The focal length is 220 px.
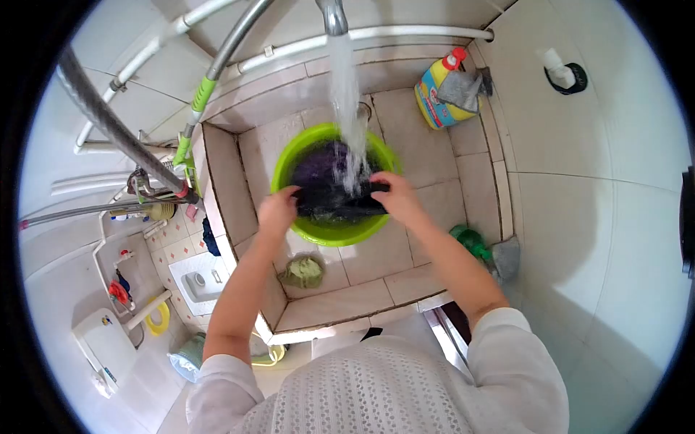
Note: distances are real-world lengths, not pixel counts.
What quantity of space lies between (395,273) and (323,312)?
0.239 metres

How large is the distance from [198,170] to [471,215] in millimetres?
713

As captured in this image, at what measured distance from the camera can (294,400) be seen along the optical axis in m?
0.184

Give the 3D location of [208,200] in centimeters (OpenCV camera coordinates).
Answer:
(-32.4, -4.9, 39.8)

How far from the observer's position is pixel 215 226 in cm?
40.6

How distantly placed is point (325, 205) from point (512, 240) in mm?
457

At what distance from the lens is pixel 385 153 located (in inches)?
18.84

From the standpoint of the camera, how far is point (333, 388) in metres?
0.211

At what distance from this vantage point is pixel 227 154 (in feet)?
1.538

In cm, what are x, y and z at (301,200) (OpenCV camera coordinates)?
(-12.8, -5.0, 47.9)

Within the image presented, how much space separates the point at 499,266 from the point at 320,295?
50.0 centimetres

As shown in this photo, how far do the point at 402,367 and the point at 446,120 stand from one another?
1.693 feet

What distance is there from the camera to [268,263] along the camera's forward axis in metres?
0.364

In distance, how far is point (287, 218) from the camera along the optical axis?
396 millimetres

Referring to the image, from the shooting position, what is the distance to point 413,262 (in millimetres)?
641

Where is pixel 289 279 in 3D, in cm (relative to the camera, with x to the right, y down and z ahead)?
(-19.7, 16.1, 59.9)

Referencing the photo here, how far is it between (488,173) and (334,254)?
45.1 centimetres

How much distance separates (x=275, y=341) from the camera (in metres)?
0.470
